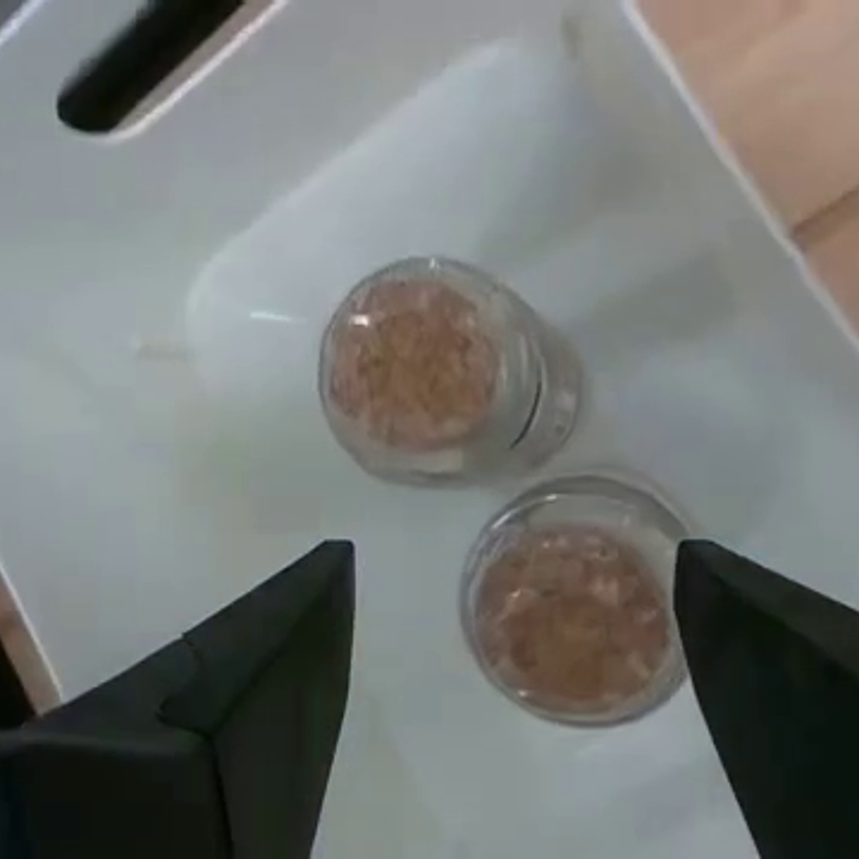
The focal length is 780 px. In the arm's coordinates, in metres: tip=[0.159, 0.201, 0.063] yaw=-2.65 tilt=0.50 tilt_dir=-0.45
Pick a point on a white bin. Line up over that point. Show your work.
White bin: at (108, 454)
Spot straight below the gripper: (548, 556)
Error right in the picture ≈ -0.093 m
Error up in the picture ≈ 0.018 m
Picture right, in the arm's axes = (cos(yaw), sin(yaw)) = (cos(-2.65), sin(-2.65)) = (-0.882, -0.472)
Picture up, in the arm's axes = (-sin(yaw), cos(yaw)) = (0.472, -0.882)
Move = error right * picture right + error up * picture up = -0.093 * (-0.882, -0.472) + 0.018 * (0.472, -0.882) = (0.091, 0.028) m
New position = tip + move = (0.159, 0.201) + (0.091, 0.028) = (0.250, 0.229) m
Length of the move = sqrt(0.091^2 + 0.028^2) = 0.095 m
Lined up before moving (within 0.02 m)? 0.095 >= 0.02, so no
